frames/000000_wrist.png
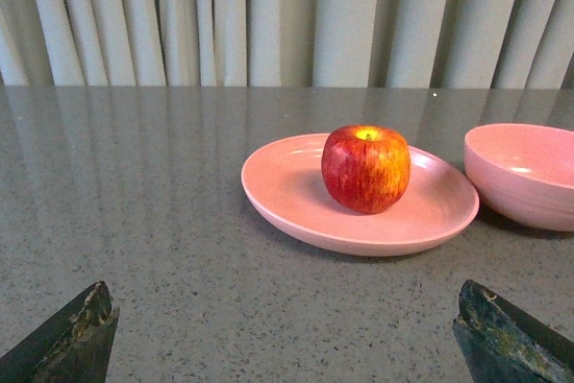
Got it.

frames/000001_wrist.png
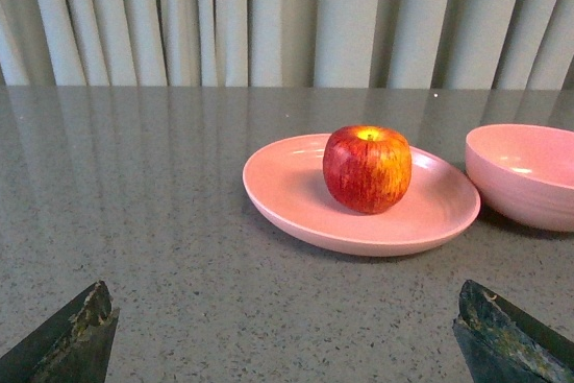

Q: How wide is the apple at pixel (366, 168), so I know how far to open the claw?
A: 67 millimeters
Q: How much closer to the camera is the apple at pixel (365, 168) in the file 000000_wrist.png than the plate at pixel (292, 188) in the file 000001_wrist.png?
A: 71 millimeters
